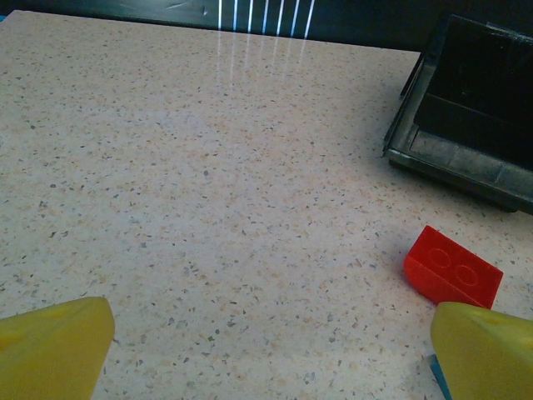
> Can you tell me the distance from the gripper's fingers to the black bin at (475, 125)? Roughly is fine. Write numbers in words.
thirty-two centimetres
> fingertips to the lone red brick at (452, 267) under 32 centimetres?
yes
